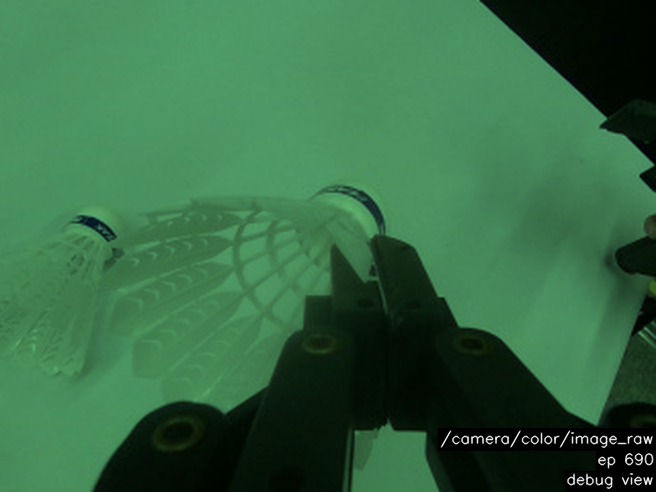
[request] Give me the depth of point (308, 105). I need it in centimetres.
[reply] 32.5 centimeters
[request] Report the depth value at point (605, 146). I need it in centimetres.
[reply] 43.9 centimeters
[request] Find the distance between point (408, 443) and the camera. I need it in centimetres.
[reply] 25.7 centimeters
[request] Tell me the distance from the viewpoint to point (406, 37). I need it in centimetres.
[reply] 39.4 centimeters
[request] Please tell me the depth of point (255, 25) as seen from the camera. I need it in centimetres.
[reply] 33.5 centimeters
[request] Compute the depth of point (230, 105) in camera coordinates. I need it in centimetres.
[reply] 30.0 centimeters
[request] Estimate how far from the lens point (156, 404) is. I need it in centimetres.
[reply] 21.8 centimeters
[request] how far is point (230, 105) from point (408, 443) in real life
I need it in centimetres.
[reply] 24.2 centimeters
